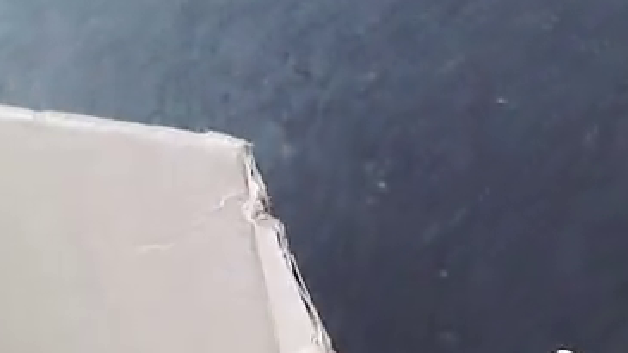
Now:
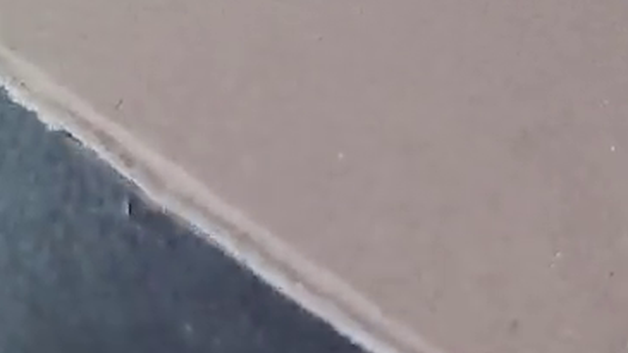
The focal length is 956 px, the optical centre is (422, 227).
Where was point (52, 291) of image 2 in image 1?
out of view
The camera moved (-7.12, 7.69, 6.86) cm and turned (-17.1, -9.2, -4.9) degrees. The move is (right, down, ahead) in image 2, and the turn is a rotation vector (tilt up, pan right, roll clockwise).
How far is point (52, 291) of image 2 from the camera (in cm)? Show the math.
In image 1: out of view, so can't triangulate
Depth ≈ 38.7 cm
